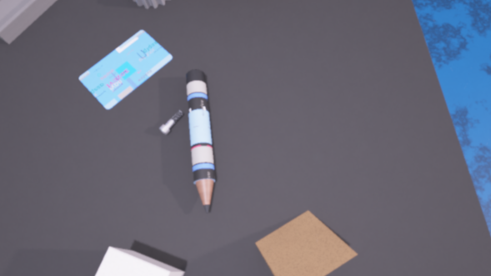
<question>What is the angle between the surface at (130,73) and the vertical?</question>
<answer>90°</answer>
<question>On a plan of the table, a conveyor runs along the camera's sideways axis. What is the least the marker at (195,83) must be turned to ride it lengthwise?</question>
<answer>83°</answer>
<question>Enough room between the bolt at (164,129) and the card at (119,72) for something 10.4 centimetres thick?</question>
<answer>no</answer>
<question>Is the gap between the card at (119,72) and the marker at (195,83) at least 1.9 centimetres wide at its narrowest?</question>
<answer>yes</answer>
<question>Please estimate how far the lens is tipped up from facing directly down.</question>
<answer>22°</answer>
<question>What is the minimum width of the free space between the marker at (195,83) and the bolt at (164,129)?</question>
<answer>0.7 centimetres</answer>
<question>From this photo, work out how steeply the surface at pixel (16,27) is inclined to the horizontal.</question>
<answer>90°</answer>
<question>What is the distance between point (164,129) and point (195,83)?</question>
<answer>5.2 centimetres</answer>
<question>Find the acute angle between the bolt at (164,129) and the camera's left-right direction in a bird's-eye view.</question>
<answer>51°</answer>
